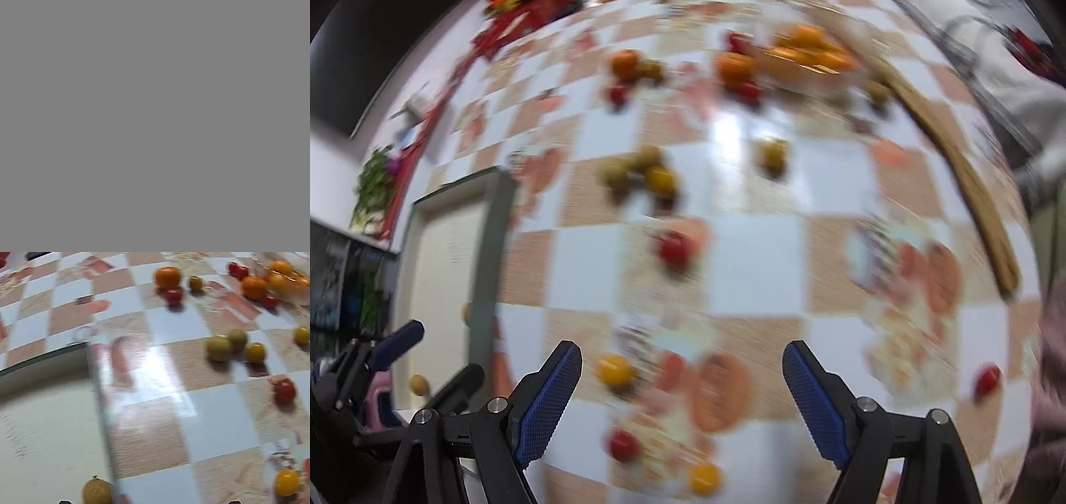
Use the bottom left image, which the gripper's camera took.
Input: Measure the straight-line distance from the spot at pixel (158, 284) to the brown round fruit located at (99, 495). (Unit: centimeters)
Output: 27.2 cm
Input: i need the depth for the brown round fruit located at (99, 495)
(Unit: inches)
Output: 6.0 in
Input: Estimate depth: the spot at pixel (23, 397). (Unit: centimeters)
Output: 23.4 cm
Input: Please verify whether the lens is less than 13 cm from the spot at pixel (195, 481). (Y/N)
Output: N
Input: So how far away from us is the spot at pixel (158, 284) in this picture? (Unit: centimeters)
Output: 31.8 cm
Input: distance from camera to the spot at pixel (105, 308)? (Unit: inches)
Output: 12.5 in
